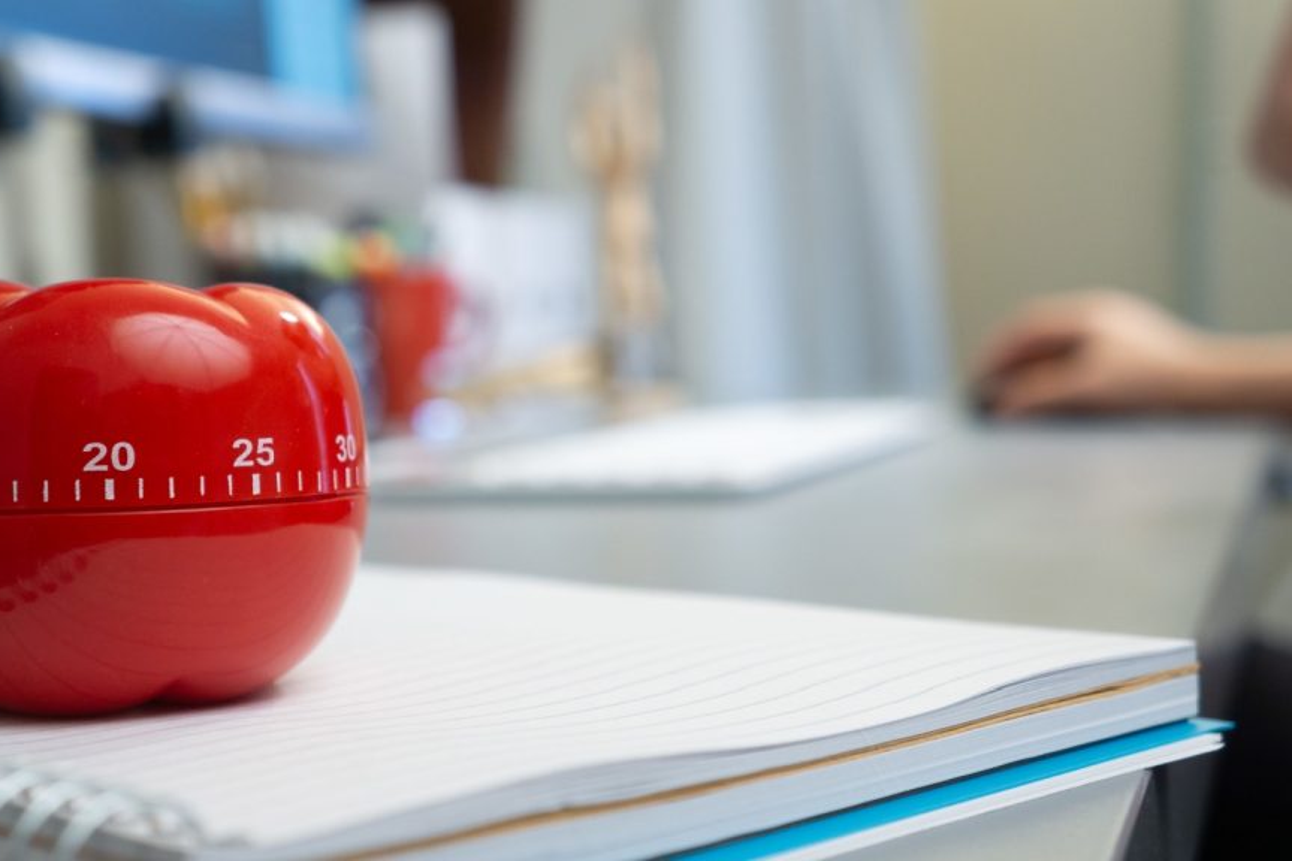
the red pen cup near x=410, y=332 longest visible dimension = 0.10 m.
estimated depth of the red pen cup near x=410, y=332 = 1.42 m.
